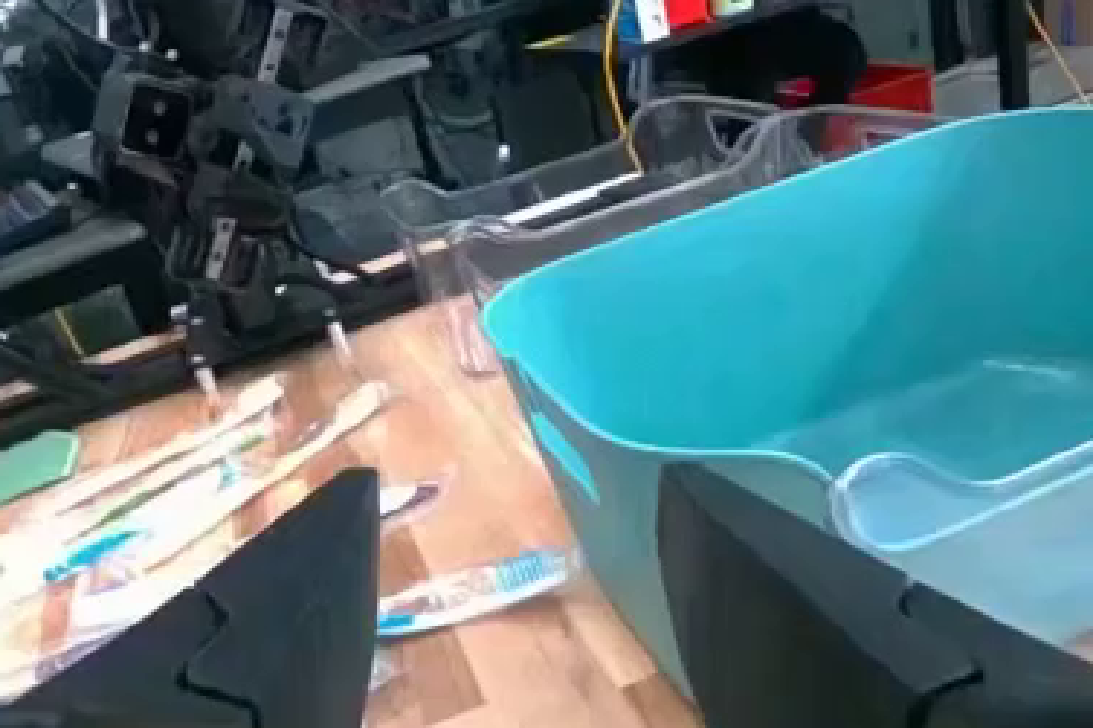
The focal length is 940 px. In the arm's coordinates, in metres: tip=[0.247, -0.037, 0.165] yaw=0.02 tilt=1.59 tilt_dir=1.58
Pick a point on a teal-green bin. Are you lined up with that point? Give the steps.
Teal-green bin: at (891, 366)
Where the gripper would land if it went straight down: below the image
Offset right in the image ≈ 0.158 m
Offset up in the image ≈ 0.308 m
Image right, in the arm's axes = (cos(yaw), sin(yaw)) = (cos(0.02), sin(0.02)) = (1.000, 0.020)
Image up, in the arm's axes = (-sin(yaw), cos(yaw)) = (-0.020, 1.000)
Move = offset right * image right + offset up * image up = 0.158 * (1.000, 0.020) + 0.308 * (-0.020, 1.000) = (0.152, 0.311) m
Goal = tip + move = (0.247, -0.037) + (0.152, 0.311) = (0.399, 0.274) m
Distance to move = sqrt(0.152^2 + 0.311^2) = 0.346 m
Lined up (within 0.02 m)? 0.346 >= 0.02, so no
